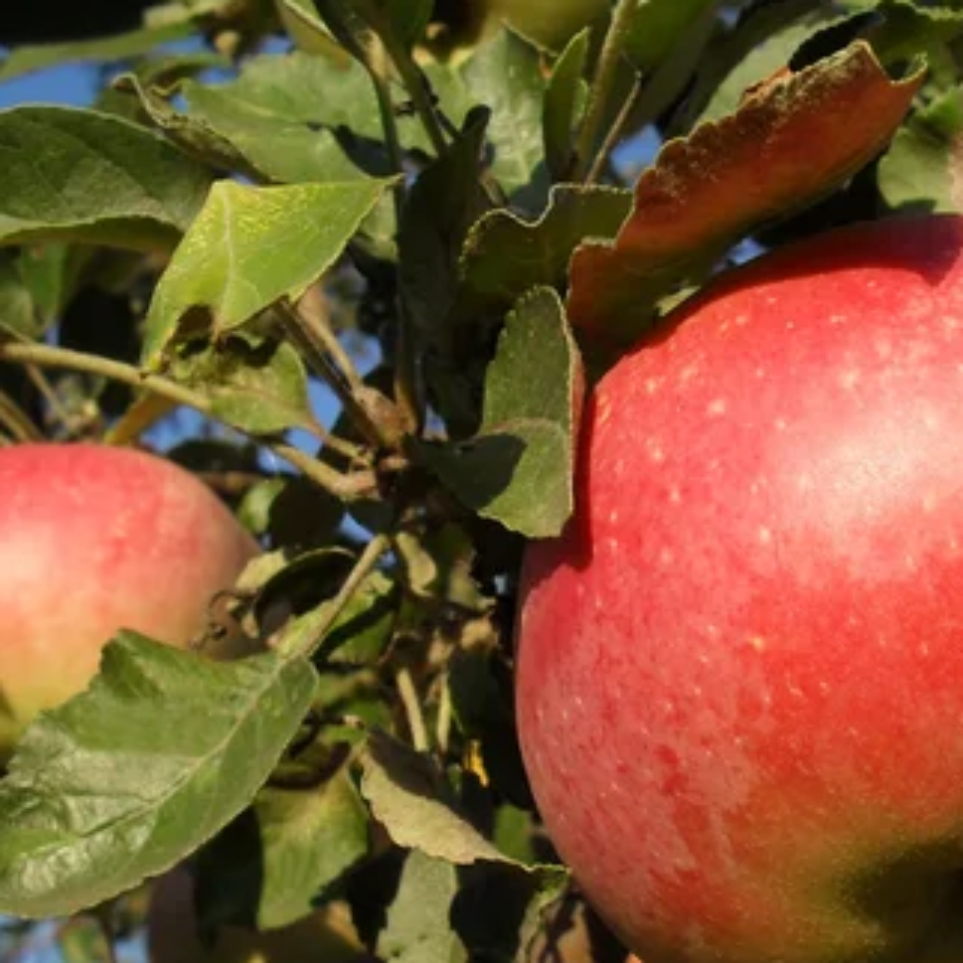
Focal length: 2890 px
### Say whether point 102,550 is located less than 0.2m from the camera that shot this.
no

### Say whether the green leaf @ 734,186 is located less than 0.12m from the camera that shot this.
no

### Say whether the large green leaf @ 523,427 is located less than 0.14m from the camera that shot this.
no

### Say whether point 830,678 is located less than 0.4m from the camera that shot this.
yes

